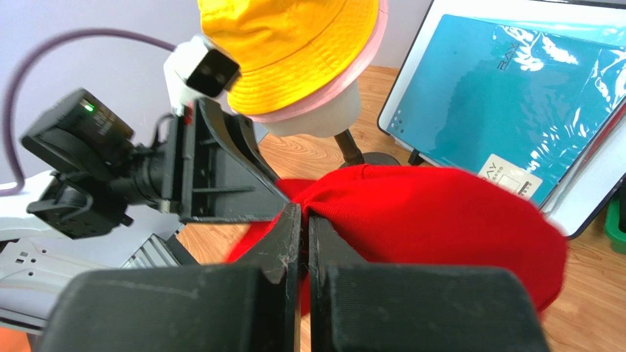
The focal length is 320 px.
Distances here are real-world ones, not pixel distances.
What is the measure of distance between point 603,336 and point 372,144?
0.48 metres

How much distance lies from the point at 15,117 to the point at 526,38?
0.90 m

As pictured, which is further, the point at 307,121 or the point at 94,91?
the point at 94,91

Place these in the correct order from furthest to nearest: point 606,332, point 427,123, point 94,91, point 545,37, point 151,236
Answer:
point 151,236
point 94,91
point 427,123
point 545,37
point 606,332

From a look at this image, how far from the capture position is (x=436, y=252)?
140 mm

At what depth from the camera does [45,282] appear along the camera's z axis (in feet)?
1.48

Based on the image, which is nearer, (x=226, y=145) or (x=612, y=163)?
(x=226, y=145)

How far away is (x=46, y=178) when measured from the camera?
1.110 ft

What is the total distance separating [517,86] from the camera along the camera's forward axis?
1.521 feet

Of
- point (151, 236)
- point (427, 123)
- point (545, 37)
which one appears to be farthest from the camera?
point (151, 236)

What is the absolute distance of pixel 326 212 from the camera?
0.13 meters

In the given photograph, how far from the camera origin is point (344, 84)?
1.155ft

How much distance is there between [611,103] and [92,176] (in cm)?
57.4

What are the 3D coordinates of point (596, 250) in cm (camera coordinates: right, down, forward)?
(39.5, 10.4, 42.9)

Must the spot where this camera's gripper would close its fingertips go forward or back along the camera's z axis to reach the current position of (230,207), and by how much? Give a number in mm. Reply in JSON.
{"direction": "forward", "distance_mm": 90}

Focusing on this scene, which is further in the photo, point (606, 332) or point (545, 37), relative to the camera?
point (545, 37)

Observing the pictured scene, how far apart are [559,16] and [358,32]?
0.33 metres

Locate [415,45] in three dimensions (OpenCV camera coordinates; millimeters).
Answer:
(221, -269, 652)

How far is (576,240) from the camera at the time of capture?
445mm

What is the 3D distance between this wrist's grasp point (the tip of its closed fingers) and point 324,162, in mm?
611

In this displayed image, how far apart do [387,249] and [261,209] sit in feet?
0.38

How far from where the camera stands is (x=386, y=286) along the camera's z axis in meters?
0.03

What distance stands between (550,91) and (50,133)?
57.1cm

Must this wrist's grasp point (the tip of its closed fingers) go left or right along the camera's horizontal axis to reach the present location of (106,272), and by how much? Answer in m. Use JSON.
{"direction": "left", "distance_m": 0.022}

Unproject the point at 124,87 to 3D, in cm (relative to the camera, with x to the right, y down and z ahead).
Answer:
(-41.6, -19.7, 70.8)

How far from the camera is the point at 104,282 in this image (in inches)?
1.31

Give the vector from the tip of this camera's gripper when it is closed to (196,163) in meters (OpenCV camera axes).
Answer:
(-0.087, -0.026, 0.096)
